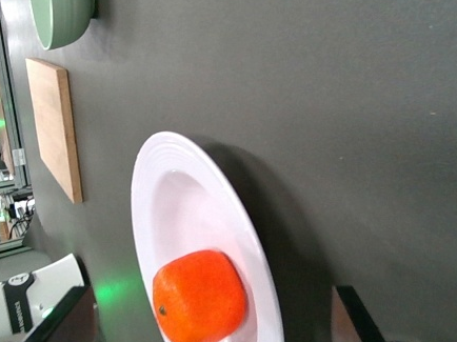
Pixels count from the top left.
the plate z distance from camera (inches): 12.9
the orange est. width (inches): 2.6
the plate at [192, 202] to the orange at [199, 299] straight line (inches): 3.2
camera-to-orange distance (inches): 10.8
